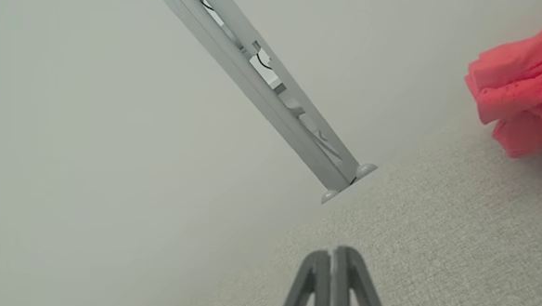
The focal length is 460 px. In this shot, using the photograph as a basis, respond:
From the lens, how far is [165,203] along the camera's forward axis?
2.696ft

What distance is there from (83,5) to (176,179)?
28.5 cm

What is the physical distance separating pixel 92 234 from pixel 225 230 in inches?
9.53

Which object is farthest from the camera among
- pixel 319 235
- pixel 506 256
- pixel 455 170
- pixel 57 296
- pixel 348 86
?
pixel 57 296

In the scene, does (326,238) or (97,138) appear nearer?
(326,238)

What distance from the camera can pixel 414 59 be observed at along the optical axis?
68.9cm

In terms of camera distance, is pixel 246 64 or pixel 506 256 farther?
pixel 246 64

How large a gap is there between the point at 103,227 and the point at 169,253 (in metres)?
0.123

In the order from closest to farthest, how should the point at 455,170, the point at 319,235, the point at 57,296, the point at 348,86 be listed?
the point at 455,170, the point at 319,235, the point at 348,86, the point at 57,296

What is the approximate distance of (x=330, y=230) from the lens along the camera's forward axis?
401mm

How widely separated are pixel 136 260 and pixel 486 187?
72.4 centimetres

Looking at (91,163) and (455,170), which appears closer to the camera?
(455,170)

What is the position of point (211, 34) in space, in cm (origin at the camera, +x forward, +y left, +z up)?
(72.1, 8.5, 17.0)

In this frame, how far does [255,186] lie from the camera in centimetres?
79.2

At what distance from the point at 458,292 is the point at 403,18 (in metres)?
0.522

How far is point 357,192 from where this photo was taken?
43.7cm

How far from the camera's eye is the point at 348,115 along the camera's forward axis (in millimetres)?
736

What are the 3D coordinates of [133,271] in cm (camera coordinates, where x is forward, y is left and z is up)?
(87.8, 26.0, -22.4)

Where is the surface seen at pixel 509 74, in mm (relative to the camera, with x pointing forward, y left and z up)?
(231, -123, 41)

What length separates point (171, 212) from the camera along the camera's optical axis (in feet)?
2.708

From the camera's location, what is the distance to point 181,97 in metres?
0.755

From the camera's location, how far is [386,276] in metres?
0.285

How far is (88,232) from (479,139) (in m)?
0.725
